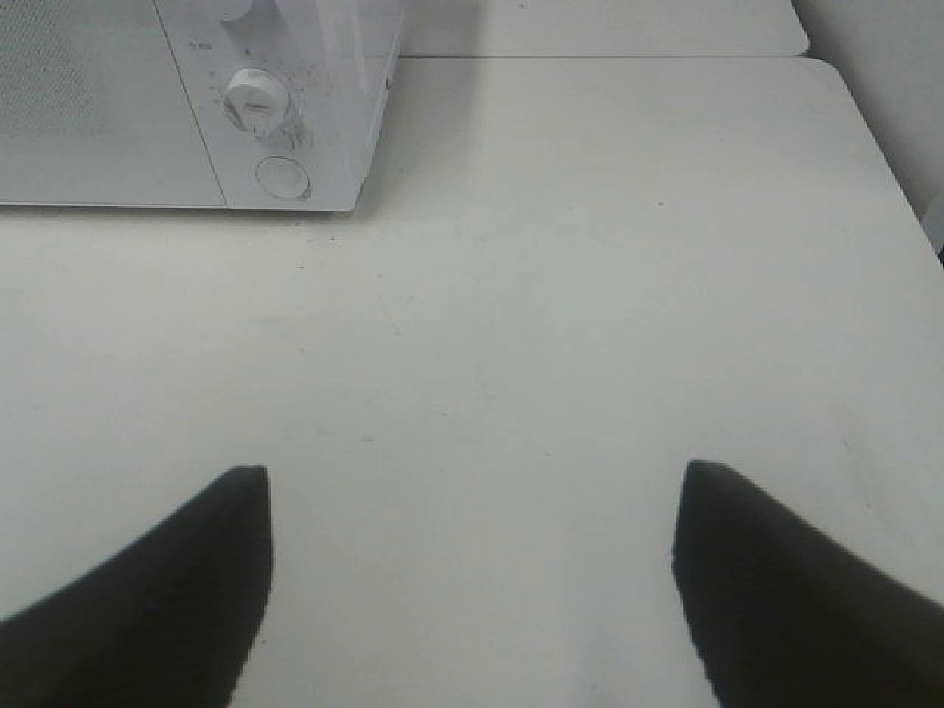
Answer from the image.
1. To put the microwave seen at <204, 103> at the image centre by sliding the object itself, should it move left or right?
right
2. Mirror this picture across its vertical midline: is the round button seen at <280, 176> now right or left of centre?
right
3. To push the round button seen at <280, 176> off the nearer of the photo's left and right edges, which side of it do I poke, right or left?
right
